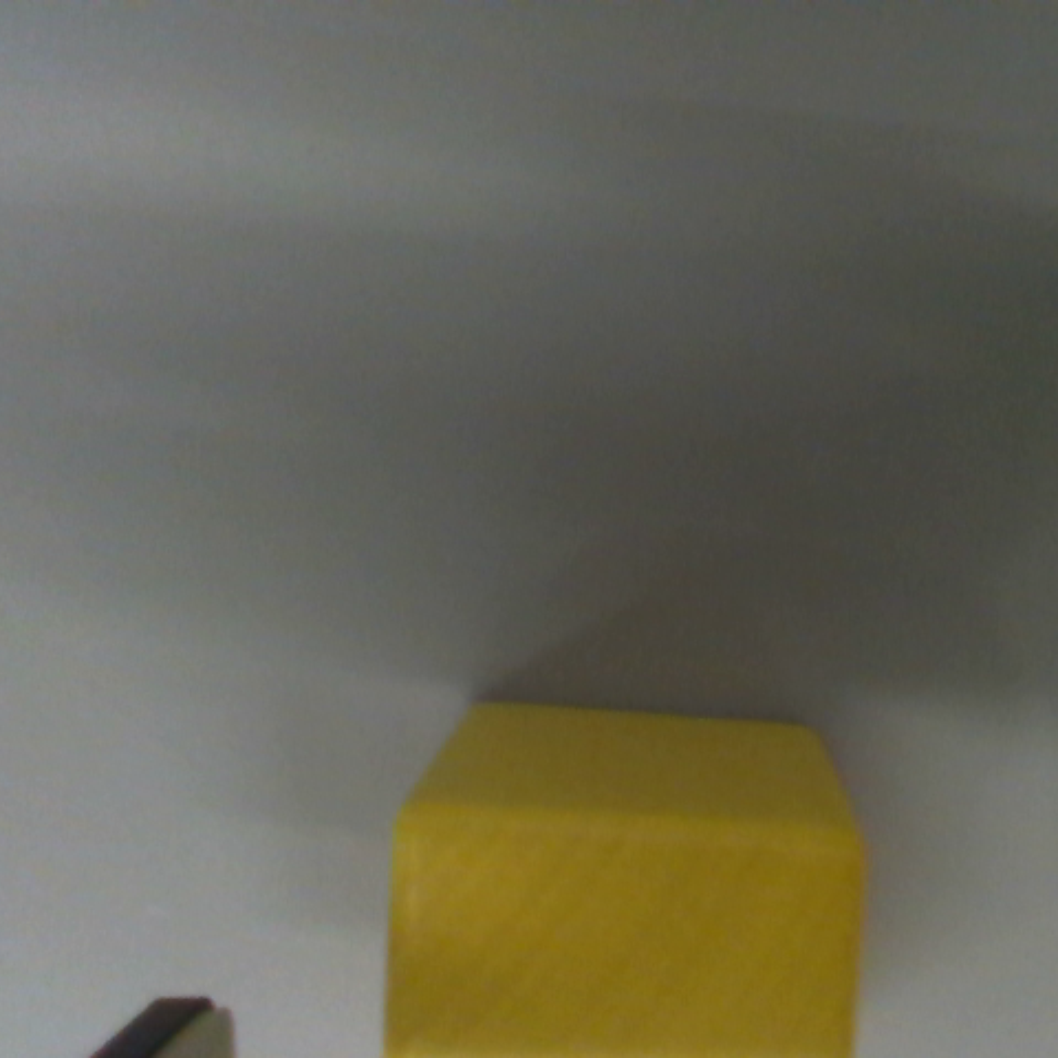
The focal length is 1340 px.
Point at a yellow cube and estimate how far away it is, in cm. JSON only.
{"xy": [627, 893], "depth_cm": 12.5}
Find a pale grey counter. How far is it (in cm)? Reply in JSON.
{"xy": [671, 309], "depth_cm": 16.0}
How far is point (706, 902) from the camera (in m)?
0.125
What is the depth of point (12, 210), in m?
0.159
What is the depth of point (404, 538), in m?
0.163
